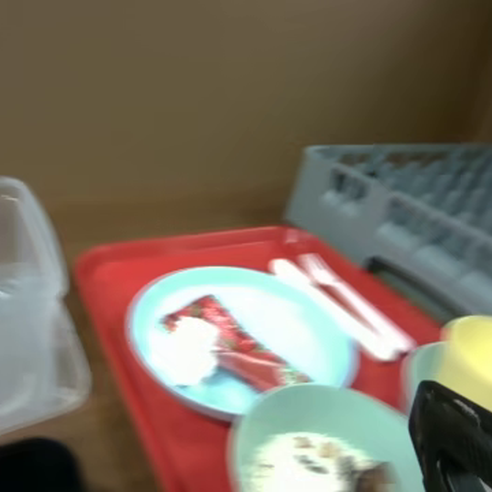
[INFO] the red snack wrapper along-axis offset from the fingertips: 0.201m
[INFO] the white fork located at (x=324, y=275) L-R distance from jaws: 0.137m right
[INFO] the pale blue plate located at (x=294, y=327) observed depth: 0.406m
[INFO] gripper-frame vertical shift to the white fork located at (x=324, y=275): 0.169m down
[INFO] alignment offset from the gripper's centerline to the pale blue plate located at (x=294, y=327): 0.087m right; 0.172m down
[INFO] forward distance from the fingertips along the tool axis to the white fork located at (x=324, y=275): 0.353m
